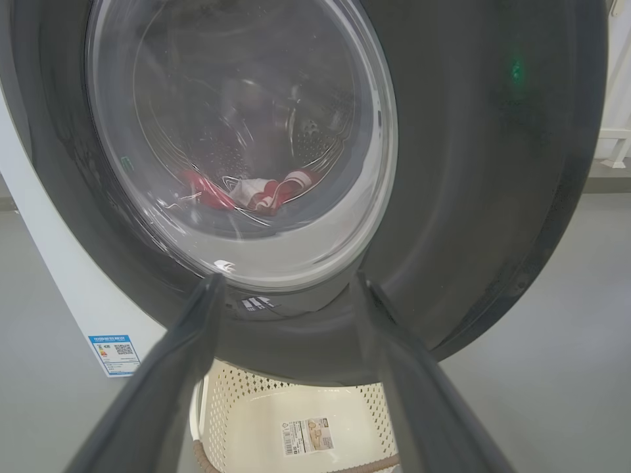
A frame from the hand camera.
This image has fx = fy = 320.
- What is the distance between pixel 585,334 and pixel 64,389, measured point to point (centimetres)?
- around 102.0 cm
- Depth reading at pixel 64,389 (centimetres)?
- around 53.7 cm
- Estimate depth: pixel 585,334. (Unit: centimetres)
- around 69.5 cm
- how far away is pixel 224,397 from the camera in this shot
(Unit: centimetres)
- around 49.6 cm
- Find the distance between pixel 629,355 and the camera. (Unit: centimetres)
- around 65.5 cm
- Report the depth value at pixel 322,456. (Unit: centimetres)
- around 47.0 cm
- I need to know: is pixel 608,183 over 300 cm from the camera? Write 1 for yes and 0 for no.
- 0
